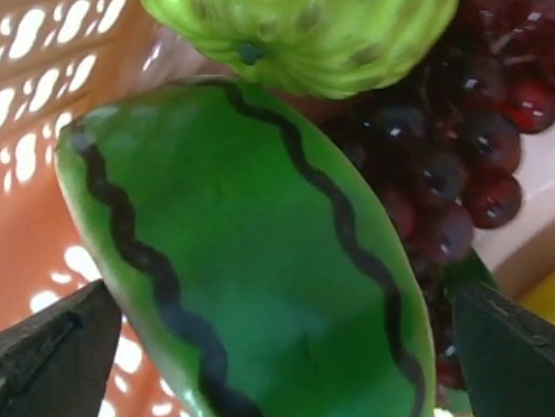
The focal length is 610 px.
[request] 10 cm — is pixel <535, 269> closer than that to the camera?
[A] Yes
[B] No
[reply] B
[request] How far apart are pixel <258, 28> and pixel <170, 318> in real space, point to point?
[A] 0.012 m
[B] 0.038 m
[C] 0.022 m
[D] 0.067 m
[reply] D
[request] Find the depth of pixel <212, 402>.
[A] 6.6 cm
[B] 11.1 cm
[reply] B
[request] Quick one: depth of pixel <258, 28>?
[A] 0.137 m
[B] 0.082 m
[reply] A
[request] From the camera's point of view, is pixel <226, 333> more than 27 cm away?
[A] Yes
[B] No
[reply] B
